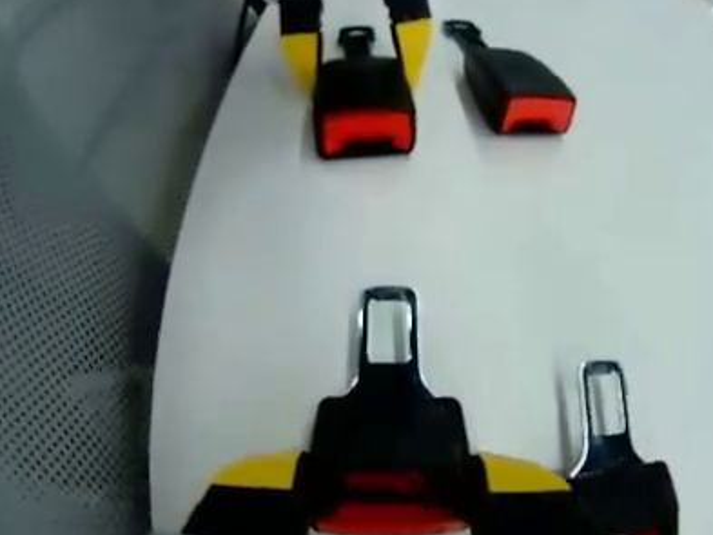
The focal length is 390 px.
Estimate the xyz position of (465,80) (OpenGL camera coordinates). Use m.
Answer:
(0.071, 0.126, -0.227)

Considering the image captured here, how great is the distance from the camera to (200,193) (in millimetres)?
191

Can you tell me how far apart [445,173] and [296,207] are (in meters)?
0.076

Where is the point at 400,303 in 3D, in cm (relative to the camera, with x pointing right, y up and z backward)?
(1.7, -1.4, -15.2)

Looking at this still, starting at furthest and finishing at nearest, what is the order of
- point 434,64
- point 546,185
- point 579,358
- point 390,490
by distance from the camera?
point 434,64 → point 546,185 → point 579,358 → point 390,490

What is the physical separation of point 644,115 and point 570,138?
9.9cm

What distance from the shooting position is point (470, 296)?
0.152 metres

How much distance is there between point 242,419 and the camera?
13.3 cm

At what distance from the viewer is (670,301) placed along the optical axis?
14.2 centimetres

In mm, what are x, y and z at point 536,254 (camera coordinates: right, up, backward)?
(81, 6, -160)

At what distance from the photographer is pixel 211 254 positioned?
17.0cm

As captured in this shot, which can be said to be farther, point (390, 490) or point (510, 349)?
point (510, 349)

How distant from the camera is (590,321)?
14.2 centimetres

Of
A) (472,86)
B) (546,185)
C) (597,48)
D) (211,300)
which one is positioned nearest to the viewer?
(211,300)

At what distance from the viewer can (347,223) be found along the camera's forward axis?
0.569 feet

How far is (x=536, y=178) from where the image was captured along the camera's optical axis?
182 millimetres

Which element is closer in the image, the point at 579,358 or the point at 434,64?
the point at 579,358

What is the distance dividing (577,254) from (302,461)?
147 mm

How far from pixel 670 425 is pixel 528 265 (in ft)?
0.332

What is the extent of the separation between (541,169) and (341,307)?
0.130 metres

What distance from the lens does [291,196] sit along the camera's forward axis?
0.602ft

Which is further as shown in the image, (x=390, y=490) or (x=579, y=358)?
(x=579, y=358)
